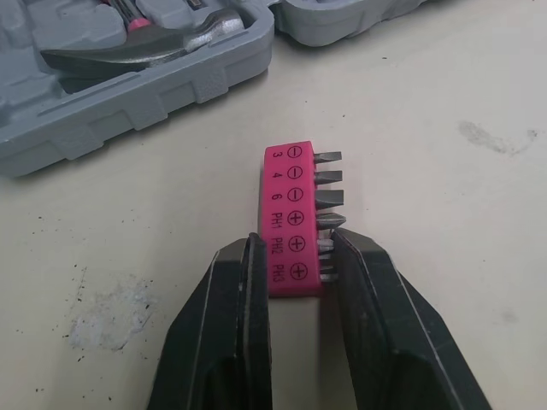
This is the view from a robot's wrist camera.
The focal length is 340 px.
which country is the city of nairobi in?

kenya

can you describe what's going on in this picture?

two dark gripper fingers are reaching in from the bottom, on either side of a pink holder full of screwdriver bits. a grey plastic tool case with a metal tool in it sits at the top left. everything is on a pale, slightly scuffed surface.

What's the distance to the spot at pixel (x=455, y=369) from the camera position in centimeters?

5.4 centimeters

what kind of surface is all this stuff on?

it's a pale, off-white surface with some scuffs and dark specks.

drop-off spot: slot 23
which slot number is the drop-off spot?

slot 23

